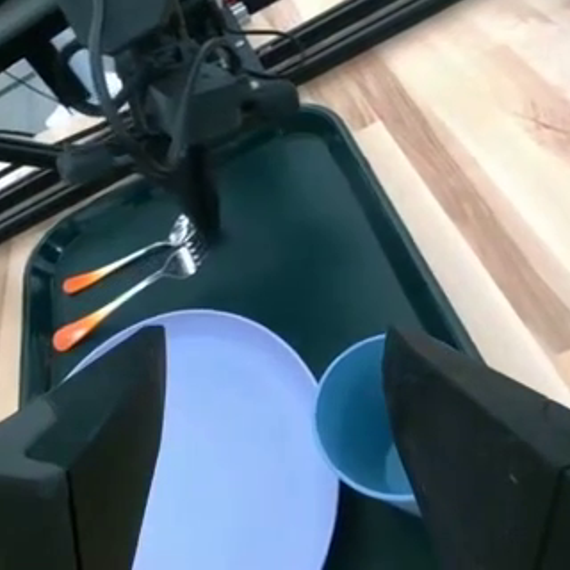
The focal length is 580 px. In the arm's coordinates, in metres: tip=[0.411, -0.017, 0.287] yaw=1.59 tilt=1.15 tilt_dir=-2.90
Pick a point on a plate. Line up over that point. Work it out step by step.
Plate: at (243, 487)
Going straight down, the gripper lands: below the picture
Error right in the picture ≈ -0.128 m
Error up in the picture ≈ 0.086 m
Picture right, in the arm's axes = (cos(yaw), sin(yaw)) = (cos(1.59), sin(1.59)) = (-0.019, 1.000)
Picture up, in the arm's axes = (-sin(yaw), cos(yaw)) = (-1.000, -0.019)
Move = error right × picture right + error up × picture up = -0.128 × (-0.019, 1.000) + 0.086 × (-1.000, -0.019) = (-0.084, -0.130) m
Goal = tip + move = (0.411, -0.017) + (-0.084, -0.130) = (0.327, -0.147) m
Distance to move = √((-0.084)² + (-0.130)²) = 0.155 m
Lined up already (within 0.02 m)? 0.155 ≥ 0.02, so no
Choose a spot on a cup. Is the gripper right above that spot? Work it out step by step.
Cup: at (353, 428)
Going straight down, the gripper lands: below the picture
Error right in the picture ≈ -0.035 m
Error up in the picture ≈ 0.088 m
Picture right, in the arm's axes = (cos(yaw), sin(yaw)) = (cos(1.59), sin(1.59)) = (-0.019, 1.000)
Picture up, in the arm's axes = (-sin(yaw), cos(yaw)) = (-1.000, -0.019)
Move = error right × picture right + error up × picture up = -0.035 × (-0.019, 1.000) + 0.088 × (-1.000, -0.019) = (-0.087, -0.037) m
Goal = tip + move = (0.411, -0.017) + (-0.087, -0.037) = (0.324, -0.054) m
Distance to move = √((-0.087)² + (-0.037)²) = 0.095 m
Lined up (within 0.02 m)? 0.095 ≥ 0.02, so no
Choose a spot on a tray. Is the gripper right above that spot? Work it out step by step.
Tray: at (314, 268)
Going straight down, the gripper lands: below the picture
Error right in the picture ≈ -0.058 m
Error up in the picture ≈ 0.254 m
Picture right, in the arm's axes = (cos(yaw), sin(yaw)) = (cos(1.59), sin(1.59)) = (-0.019, 1.000)
Picture up, in the arm's axes = (-sin(yaw), cos(yaw)) = (-1.000, -0.019)
Move = error right × picture right + error up × picture up = -0.058 × (-0.019, 1.000) + 0.254 × (-1.000, -0.019) = (-0.253, -0.063) m
Goal = tip + move = (0.411, -0.017) + (-0.253, -0.063) = (0.158, -0.080) m
Distance to move = √((-0.253)² + (-0.063)²) = 0.261 m
Lined up (within 0.02 m)? 0.261 ≥ 0.02, so no
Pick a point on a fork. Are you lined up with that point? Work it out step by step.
Fork: at (184, 259)
Going straight down, the gripper lands: below the picture
Error right in the picture ≈ -0.180 m
Error up in the picture ≈ 0.307 m
Picture right, in the arm's axes = (cos(yaw), sin(yaw)) = (cos(1.59), sin(1.59)) = (-0.019, 1.000)
Picture up, in the arm's axes = (-sin(yaw), cos(yaw)) = (-1.000, -0.019)
Move = error right × picture right + error up × picture up = -0.180 × (-0.019, 1.000) + 0.307 × (-1.000, -0.019) = (-0.304, -0.186) m
Goal = tip + move = (0.411, -0.017) + (-0.304, -0.186) = (0.107, -0.203) m
Distance to move = √((-0.304)² + (-0.186)²) = 0.356 m
Lined up (within 0.02 m)? 0.356 ≥ 0.02, so no
